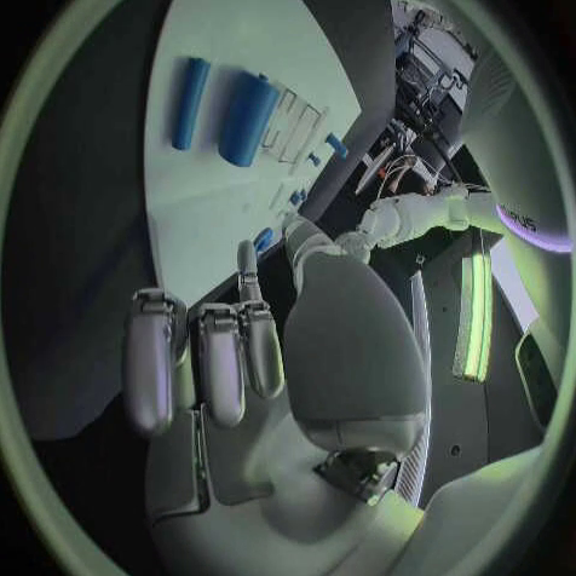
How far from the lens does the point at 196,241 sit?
18.7cm

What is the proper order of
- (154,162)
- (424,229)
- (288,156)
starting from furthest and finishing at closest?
(424,229) > (288,156) > (154,162)

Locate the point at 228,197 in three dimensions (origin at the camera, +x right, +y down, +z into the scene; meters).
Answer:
(-0.074, -0.090, 0.182)

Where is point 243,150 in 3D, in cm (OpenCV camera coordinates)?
(-3.5, -8.9, 11.1)

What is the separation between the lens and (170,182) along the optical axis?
0.336ft

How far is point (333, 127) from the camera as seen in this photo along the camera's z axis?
0.770 feet

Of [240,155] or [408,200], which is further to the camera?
[408,200]

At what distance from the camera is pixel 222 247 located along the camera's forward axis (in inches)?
10.00

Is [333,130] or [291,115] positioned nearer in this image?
[291,115]

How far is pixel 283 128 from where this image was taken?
145mm

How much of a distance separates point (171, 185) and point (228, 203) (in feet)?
0.29

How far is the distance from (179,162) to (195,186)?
3.2 cm

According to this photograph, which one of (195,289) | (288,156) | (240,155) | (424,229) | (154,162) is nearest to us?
(154,162)

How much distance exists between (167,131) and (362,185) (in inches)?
78.11

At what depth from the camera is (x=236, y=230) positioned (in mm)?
257

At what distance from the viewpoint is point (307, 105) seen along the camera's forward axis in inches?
5.25

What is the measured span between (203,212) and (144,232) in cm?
7.0

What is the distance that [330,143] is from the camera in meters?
0.24

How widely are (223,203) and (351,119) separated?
31.1cm

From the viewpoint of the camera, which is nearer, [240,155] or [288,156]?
[240,155]

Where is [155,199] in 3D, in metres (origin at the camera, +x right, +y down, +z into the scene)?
(-0.109, -0.059, 0.099)

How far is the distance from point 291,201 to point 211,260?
0.19 meters

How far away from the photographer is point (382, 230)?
0.40m
